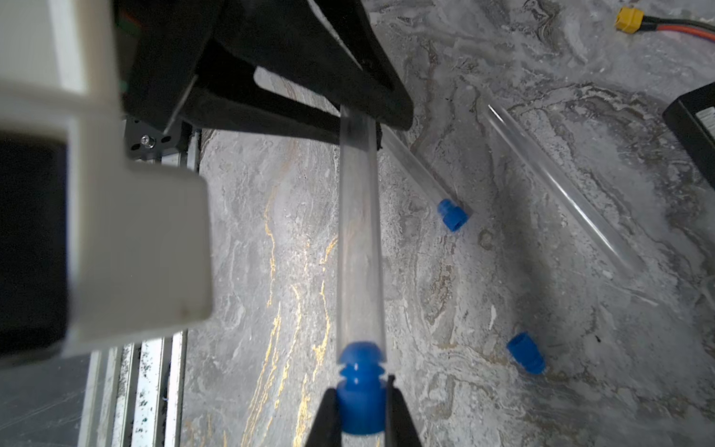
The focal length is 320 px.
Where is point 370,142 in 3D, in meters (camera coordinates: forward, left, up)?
(0.129, -0.006, 0.030)

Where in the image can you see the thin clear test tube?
(359, 244)

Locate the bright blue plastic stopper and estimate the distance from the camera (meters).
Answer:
[361,397], 0.087 meters

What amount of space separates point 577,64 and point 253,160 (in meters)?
0.285

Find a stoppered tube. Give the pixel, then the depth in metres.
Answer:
(422, 178), 0.253 metres

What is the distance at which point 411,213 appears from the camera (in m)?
0.250

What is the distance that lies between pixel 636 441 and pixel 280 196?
0.289 metres

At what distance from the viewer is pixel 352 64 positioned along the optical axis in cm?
11.2

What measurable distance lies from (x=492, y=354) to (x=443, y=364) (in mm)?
33

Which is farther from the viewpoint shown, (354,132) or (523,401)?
(523,401)

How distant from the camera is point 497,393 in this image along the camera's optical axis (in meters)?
0.201

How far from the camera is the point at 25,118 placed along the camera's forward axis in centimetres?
4.7

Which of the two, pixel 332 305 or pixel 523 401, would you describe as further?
pixel 332 305

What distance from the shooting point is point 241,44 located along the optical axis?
0.089m

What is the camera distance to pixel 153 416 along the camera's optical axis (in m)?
0.256

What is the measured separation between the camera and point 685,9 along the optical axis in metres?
0.240

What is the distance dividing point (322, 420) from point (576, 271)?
204 mm

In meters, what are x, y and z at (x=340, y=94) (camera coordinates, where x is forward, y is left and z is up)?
(0.113, 0.006, 0.042)

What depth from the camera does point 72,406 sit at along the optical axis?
0.896 feet

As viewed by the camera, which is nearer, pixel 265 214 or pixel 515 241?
pixel 515 241
